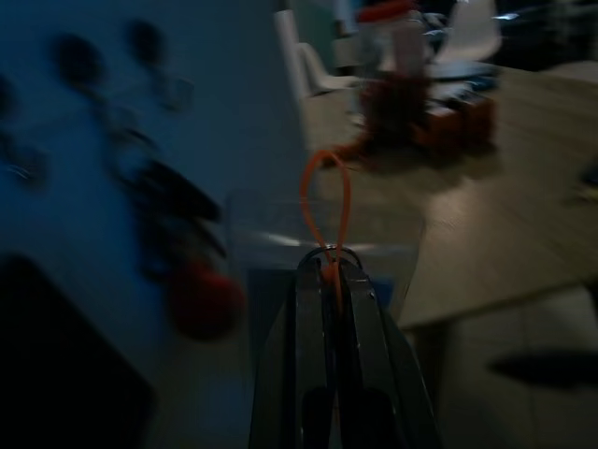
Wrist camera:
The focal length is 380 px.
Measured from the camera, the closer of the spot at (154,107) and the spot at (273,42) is the spot at (154,107).
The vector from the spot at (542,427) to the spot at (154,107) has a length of 1012 mm.
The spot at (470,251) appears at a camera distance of 421 mm.
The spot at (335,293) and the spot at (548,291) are 356 mm apart.
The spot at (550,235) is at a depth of 415 mm.
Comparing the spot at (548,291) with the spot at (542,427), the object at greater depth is the spot at (542,427).
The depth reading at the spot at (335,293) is 92 mm.
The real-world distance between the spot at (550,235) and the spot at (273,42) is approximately 362 mm.
